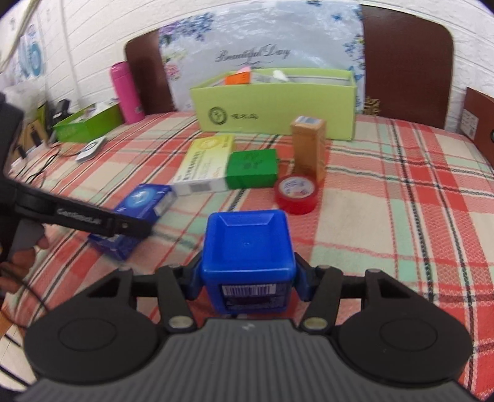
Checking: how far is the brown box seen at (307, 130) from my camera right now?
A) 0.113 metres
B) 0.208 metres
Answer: B)
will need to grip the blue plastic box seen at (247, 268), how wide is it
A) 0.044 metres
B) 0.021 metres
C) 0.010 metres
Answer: A)
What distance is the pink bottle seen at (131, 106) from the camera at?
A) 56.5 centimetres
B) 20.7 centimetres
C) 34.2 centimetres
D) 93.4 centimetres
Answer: A)
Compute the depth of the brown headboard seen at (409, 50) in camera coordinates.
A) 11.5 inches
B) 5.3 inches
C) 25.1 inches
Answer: A)
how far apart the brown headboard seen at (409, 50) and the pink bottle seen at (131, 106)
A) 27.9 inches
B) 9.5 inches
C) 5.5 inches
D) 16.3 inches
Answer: A)
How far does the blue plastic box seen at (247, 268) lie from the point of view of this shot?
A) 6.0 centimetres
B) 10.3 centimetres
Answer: B)
